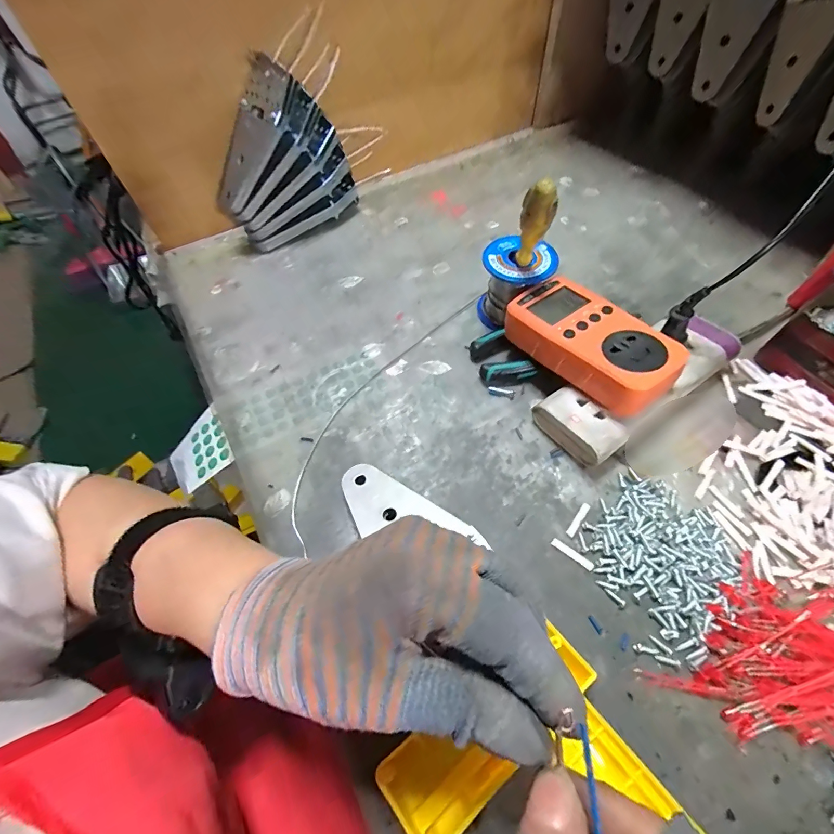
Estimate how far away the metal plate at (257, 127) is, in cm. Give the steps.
Edges: (274, 60), (236, 224)
Real size: about 16.8 cm
Size in the image = sqrt((274 - 236)^2 + (224 - 60)^2) = 168 px
Focal length: about 400 px
Depth = focal length * real size / size in the image = 400 * 16.8 / 168 = 40.0 cm
